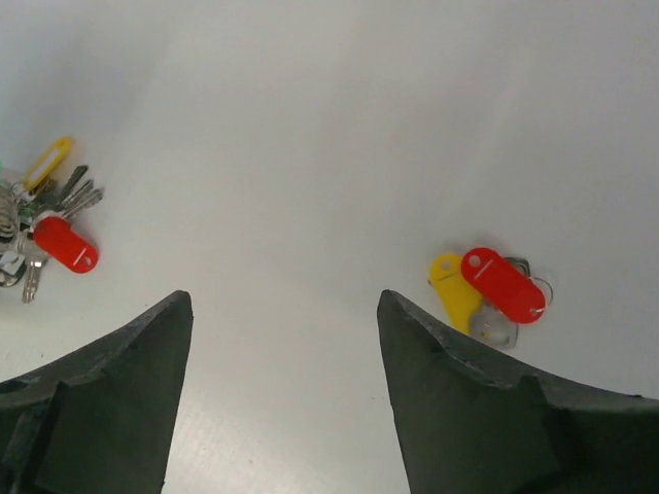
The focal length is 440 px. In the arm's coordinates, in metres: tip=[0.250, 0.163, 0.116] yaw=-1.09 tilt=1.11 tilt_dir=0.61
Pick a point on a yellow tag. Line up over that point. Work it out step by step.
Yellow tag: at (459, 295)
Going straight down, the gripper lands at: (336, 315)
Error right in the image: about 0.069 m
Error up in the image: about 0.009 m
Image right, in the arm's axes = (cos(yaw), sin(yaw)) = (cos(-1.09), sin(-1.09)) = (0.462, -0.887)
Image up, in the arm's axes = (-sin(yaw), cos(yaw)) = (0.887, 0.462)
Move = error right * image right + error up * image up = 0.069 * (0.462, -0.887) + 0.009 * (0.887, 0.462) = (0.040, -0.057) m
Target = tip + move = (0.250, 0.163) + (0.040, -0.057) = (0.290, 0.106) m
Distance to move = sqrt(0.040^2 + (-0.057)^2) = 0.070 m
Lined up before moving (within 0.02 m)? 0.070 >= 0.02, so no
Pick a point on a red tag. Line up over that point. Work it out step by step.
Red tag: at (68, 247)
Going straight down, the gripper lands at: (336, 315)
Error right in the image: about -0.174 m
Error up in the image: about 0.047 m
Image right, in the arm's axes = (cos(yaw), sin(yaw)) = (cos(-1.09), sin(-1.09)) = (0.462, -0.887)
Image up, in the arm's axes = (-sin(yaw), cos(yaw)) = (0.887, 0.462)
Move = error right * image right + error up * image up = -0.174 * (0.462, -0.887) + 0.047 * (0.887, 0.462) = (-0.039, 0.176) m
Target = tip + move = (0.250, 0.163) + (-0.039, 0.176) = (0.211, 0.339) m
Distance to move = sqrt((-0.039)^2 + 0.176^2) = 0.180 m
Lined up before moving (within 0.02 m)? 0.180 >= 0.02, so no
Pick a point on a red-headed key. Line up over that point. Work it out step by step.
Red-headed key: at (508, 288)
Going straight down, the gripper lands at: (336, 315)
Error right in the image: about 0.091 m
Error up in the image: about 0.011 m
Image right, in the arm's axes = (cos(yaw), sin(yaw)) = (cos(-1.09), sin(-1.09)) = (0.462, -0.887)
Image up, in the arm's axes = (-sin(yaw), cos(yaw)) = (0.887, 0.462)
Move = error right * image right + error up * image up = 0.091 * (0.462, -0.887) + 0.011 * (0.887, 0.462) = (0.052, -0.076) m
Target = tip + move = (0.250, 0.163) + (0.052, -0.076) = (0.302, 0.087) m
Distance to move = sqrt(0.052^2 + (-0.076)^2) = 0.092 m
Lined up before moving (within 0.02 m)? 0.092 >= 0.02, so no
